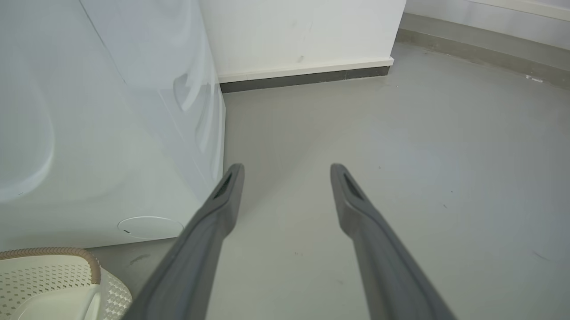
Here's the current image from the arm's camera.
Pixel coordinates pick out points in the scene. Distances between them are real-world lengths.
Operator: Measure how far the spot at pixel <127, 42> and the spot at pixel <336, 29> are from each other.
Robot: 0.718 m
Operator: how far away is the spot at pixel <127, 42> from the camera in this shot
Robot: 0.213 m
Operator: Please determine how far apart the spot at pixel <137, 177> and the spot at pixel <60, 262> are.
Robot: 0.227 m
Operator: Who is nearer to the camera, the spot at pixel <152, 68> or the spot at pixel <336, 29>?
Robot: the spot at pixel <152, 68>
